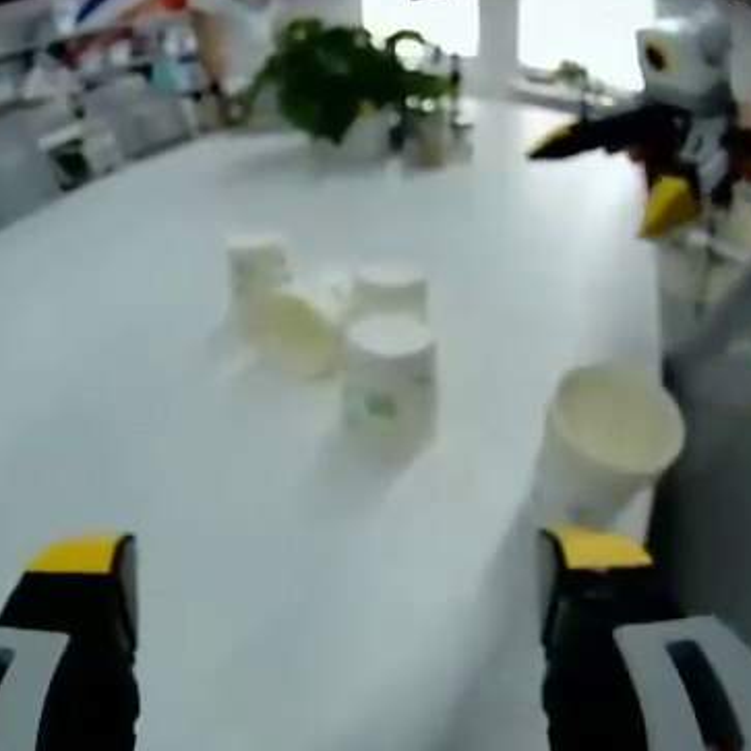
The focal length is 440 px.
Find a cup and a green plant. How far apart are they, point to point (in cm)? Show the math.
Cup: at (389, 377), depth ≈ 24.7 cm
Green plant: at (329, 73), depth ≈ 63.5 cm
Difference in the image plane ≈ 47.9 cm
Depth difference = 63.5 − 24.7 = 38.8 cm
Straight-line distance = √(difference in the image plane² + depth difference²) = √(47.9² + 38.8²) = 61.6 cm
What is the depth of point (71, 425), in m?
0.33
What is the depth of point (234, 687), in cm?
17.3
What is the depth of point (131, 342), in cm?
41.1
